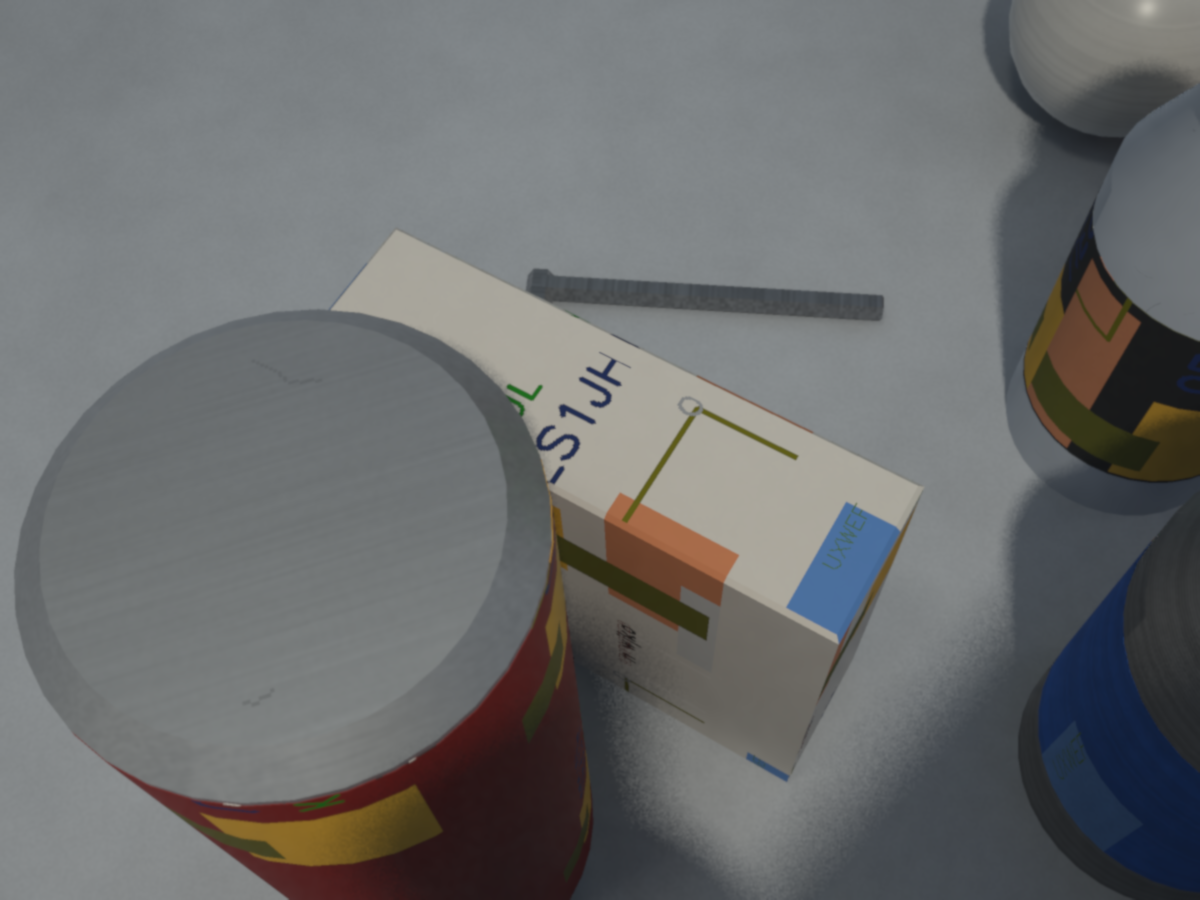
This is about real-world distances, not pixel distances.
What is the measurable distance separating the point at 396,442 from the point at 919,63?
0.240m

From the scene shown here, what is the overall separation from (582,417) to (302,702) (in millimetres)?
87

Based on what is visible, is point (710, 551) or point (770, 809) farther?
point (770, 809)

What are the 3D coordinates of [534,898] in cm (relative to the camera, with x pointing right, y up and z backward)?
(-1.0, -6.9, -20.9)

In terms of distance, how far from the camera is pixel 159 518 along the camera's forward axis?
131 millimetres

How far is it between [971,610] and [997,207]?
0.327 ft

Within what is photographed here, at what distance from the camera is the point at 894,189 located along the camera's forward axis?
31.4 centimetres

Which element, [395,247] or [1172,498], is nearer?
[395,247]

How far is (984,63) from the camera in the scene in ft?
1.087

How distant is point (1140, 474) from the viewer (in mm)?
259

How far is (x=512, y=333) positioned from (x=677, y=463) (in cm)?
3.3

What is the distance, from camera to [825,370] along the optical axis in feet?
0.958

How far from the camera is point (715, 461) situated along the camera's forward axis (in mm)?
197

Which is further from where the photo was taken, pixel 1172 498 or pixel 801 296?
pixel 801 296

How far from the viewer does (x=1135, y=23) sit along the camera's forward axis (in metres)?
0.279

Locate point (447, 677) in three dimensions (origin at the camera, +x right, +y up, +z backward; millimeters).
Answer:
(-14, -21, -124)

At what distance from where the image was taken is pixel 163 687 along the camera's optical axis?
0.123 meters
